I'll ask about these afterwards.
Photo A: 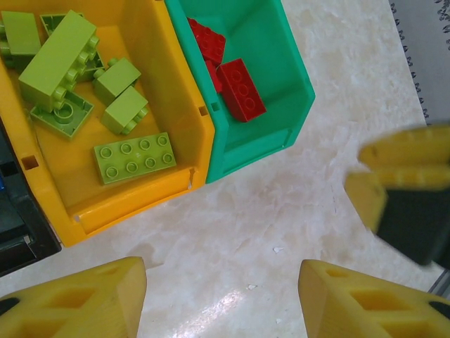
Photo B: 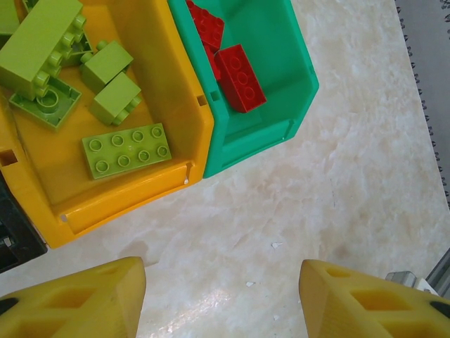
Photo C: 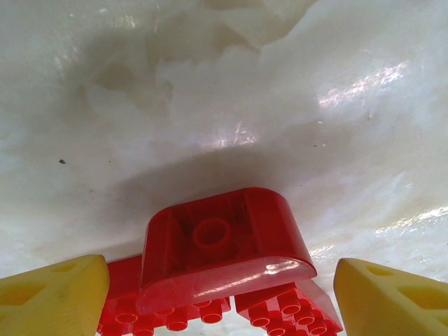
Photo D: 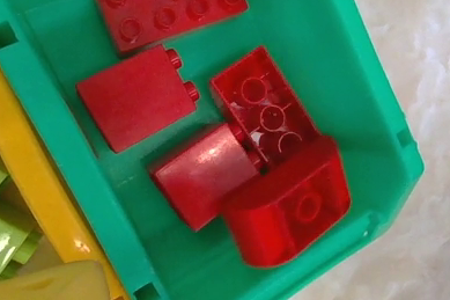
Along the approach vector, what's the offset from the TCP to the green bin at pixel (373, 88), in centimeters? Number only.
9.8
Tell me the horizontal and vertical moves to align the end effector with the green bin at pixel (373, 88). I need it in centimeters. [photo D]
3.1 to the right, 0.5 up
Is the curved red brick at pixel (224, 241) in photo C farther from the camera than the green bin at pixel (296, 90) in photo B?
no
